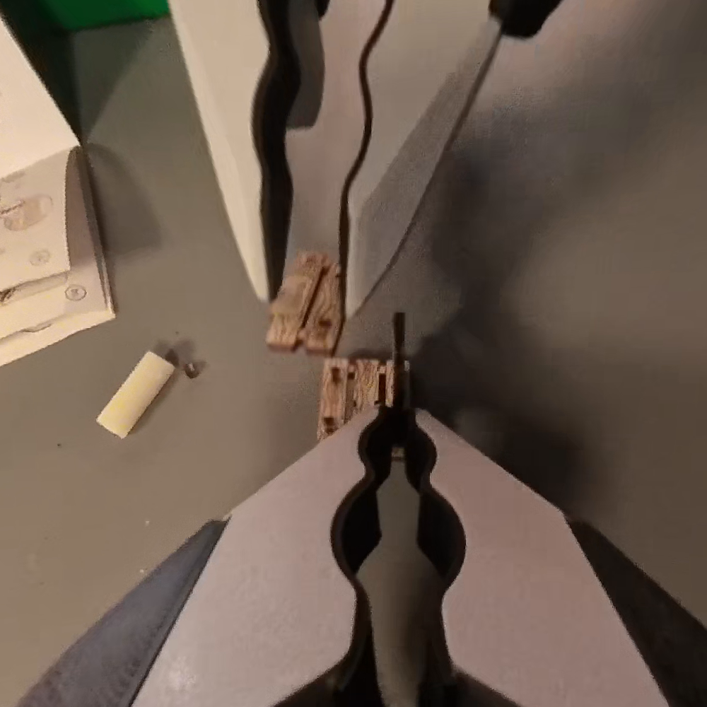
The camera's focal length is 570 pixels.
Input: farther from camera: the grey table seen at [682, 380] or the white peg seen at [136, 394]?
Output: white peg
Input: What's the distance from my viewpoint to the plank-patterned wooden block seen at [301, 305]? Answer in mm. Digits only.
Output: 147
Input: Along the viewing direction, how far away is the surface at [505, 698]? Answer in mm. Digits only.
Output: 59
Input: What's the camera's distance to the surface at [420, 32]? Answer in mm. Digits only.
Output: 126
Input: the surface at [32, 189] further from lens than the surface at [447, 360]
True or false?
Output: True.
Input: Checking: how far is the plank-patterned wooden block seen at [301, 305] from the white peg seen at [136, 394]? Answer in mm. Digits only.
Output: 70
